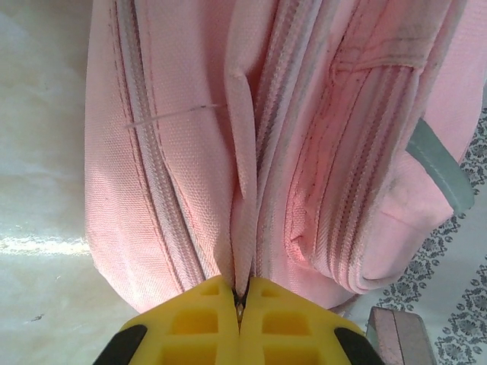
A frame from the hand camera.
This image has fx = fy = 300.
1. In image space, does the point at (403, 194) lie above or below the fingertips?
above
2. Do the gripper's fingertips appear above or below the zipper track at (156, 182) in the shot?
below
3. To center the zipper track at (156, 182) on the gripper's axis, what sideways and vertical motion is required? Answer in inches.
left 1.1, up 1.2
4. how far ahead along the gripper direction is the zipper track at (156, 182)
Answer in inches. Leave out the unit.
0.8
